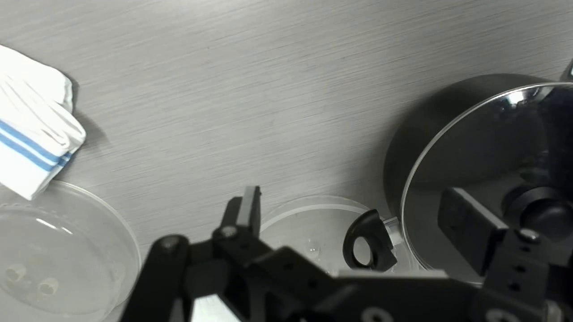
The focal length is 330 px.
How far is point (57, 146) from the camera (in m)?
0.42
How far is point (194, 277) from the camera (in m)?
0.11
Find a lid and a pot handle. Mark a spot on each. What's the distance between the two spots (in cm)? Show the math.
Lid: pixel (498, 154), depth ≈ 33.1 cm
Pot handle: pixel (367, 228), depth ≈ 36.5 cm
Offset across the image ≈ 14.8 cm
Depth offset = 36.5 − 33.1 = 3.4 cm
Distance = √(offset across the image² + depth offset²) = √(14.8² + 3.4²) = 15.2 cm
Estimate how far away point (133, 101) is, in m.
0.42
